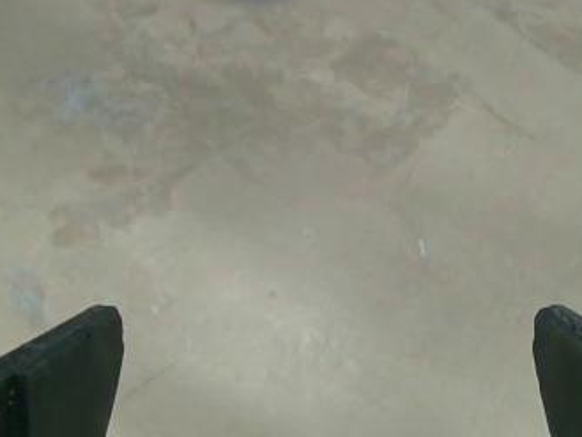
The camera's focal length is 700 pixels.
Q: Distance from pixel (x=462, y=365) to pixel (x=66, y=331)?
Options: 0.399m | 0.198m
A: 0.198m
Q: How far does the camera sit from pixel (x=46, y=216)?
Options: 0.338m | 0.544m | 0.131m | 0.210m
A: 0.338m
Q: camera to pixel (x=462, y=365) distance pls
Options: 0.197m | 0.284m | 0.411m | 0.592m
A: 0.284m
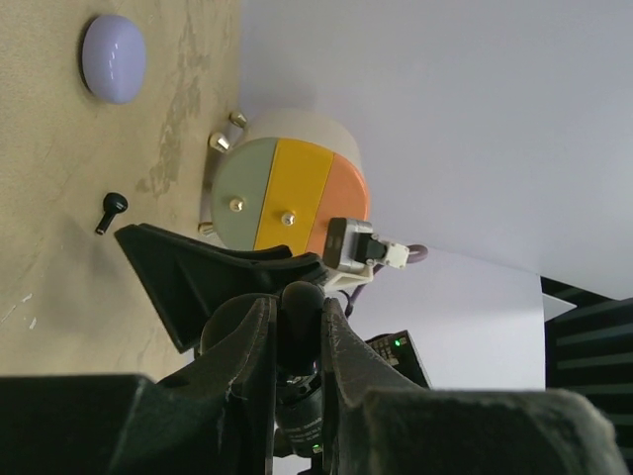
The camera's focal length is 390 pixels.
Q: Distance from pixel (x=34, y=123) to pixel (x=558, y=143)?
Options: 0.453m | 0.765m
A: 0.765m
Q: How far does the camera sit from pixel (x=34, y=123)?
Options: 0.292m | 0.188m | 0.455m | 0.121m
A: 0.188m
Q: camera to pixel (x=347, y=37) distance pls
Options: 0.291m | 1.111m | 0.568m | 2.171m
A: 0.568m
